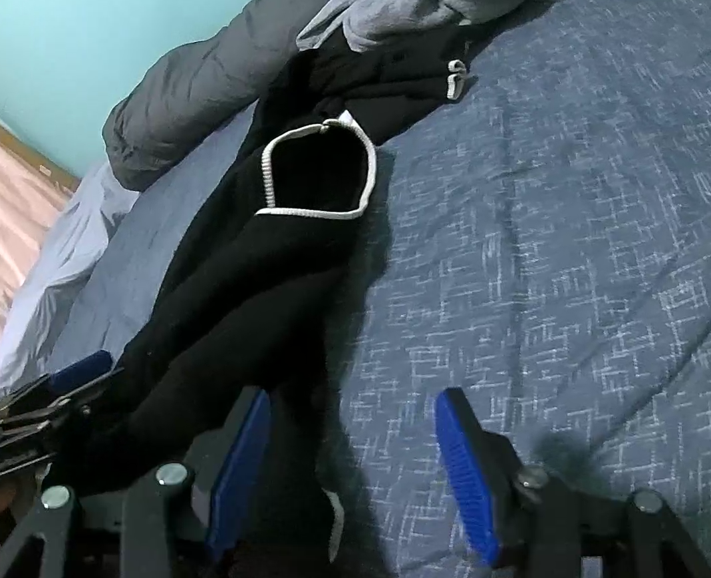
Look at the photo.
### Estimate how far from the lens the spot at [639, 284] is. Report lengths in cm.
16.4 cm, roughly.

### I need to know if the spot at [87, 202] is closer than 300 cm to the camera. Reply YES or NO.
YES.

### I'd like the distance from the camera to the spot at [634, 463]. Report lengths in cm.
12.7 cm from the camera.

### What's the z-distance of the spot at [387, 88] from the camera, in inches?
Depth: 15.6 in.

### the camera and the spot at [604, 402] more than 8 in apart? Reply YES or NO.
NO.

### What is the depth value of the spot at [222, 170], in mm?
Somewhere near 684 mm.

